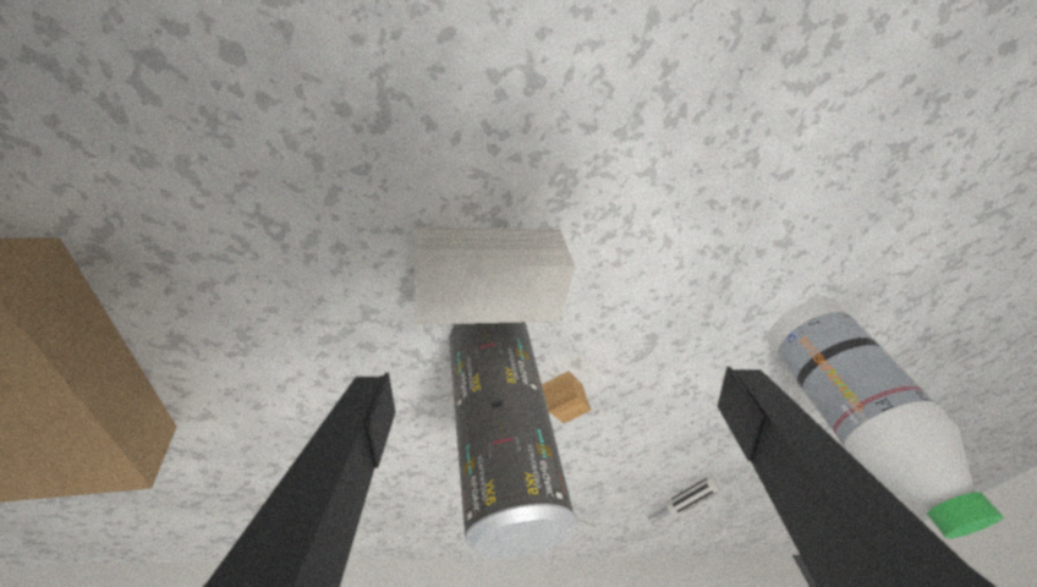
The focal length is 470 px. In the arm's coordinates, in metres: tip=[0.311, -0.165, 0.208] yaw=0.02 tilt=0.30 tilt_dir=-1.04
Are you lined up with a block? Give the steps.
Block: at (490, 274)
Spot straight below the gripper: (486, 133)
Error right in the picture ~ -0.005 m
Error up in the picture ~ -0.059 m
Picture right, in the arm's axes = (cos(yaw), sin(yaw)) = (cos(0.02), sin(0.02)) = (1.000, 0.020)
Picture up, in the arm's axes = (-sin(yaw), cos(yaw)) = (-0.020, 1.000)
Move = error right * picture right + error up * picture up = -0.005 * (1.000, 0.020) + (-0.059) * (-0.020, 1.000) = (-0.004, -0.059) m
New position = tip + move = (0.311, -0.165) + (-0.004, -0.059) = (0.307, -0.224) m
Length of the move = sqrt((-0.004)**2 + (-0.059)**2) = 0.059 m
Lined up (within 0.02 m)? 0.059 >= 0.02, so no
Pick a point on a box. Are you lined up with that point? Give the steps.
Box: at (69, 385)
Spot straight below the gripper: (486, 133)
Error right in the picture ~ -0.213 m
Error up in the picture ~ -0.089 m
Picture right, in the arm's axes = (cos(yaw), sin(yaw)) = (cos(0.02), sin(0.02)) = (1.000, 0.020)
Picture up, in the arm's axes = (-sin(yaw), cos(yaw)) = (-0.020, 1.000)
Move = error right * picture right + error up * picture up = -0.213 * (1.000, 0.020) + (-0.089) * (-0.020, 1.000) = (-0.211, -0.093) m
New position = tip + move = (0.311, -0.165) + (-0.211, -0.093) = (0.100, -0.258) m
Length of the move = sqrt((-0.211)**2 + (-0.093)**2) = 0.231 m
Lined up (within 0.02 m)? 0.231 >= 0.02, so no
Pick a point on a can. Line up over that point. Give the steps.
Can: at (505, 444)
Spot straight below the gripper: (486, 133)
Error right in the picture ~ -0.009 m, ignoring height (the point only appears right of the landing spot because of the viewpoint)
Error up in the picture ~ -0.112 m
Picture right, in the arm's axes = (cos(yaw), sin(yaw)) = (cos(0.02), sin(0.02)) = (1.000, 0.020)
Picture up, in the arm's axes = (-sin(yaw), cos(yaw)) = (-0.020, 1.000)
Move = error right * picture right + error up * picture up = -0.009 * (1.000, 0.020) + (-0.112) * (-0.020, 1.000) = (-0.007, -0.112) m
New position = tip + move = (0.311, -0.165) + (-0.007, -0.112) = (0.304, -0.277) m
Length of the move = sqrt((-0.007)**2 + (-0.112)**2) = 0.112 m
Lined up already (within 0.02 m)? 0.112 >= 0.02, so no
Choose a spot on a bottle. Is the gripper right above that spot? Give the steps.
Bottle: at (881, 413)
Spot straight below the gripper: (486, 133)
Error right in the picture ~ 0.224 m
Error up in the picture ~ -0.158 m
Picture right, in the arm's axes = (cos(yaw), sin(yaw)) = (cos(0.02), sin(0.02)) = (1.000, 0.020)
Picture up, in the arm's axes = (-sin(yaw), cos(yaw)) = (-0.020, 1.000)
Move = error right * picture right + error up * picture up = 0.224 * (1.000, 0.020) + (-0.158) * (-0.020, 1.000) = (0.227, -0.154) m
New position = tip + move = (0.311, -0.165) + (0.227, -0.154) = (0.538, -0.319) m
Length of the move = sqrt(0.227**2 + (-0.154)**2) = 0.274 m
Lined up (within 0.02 m)? 0.274 >= 0.02, so no
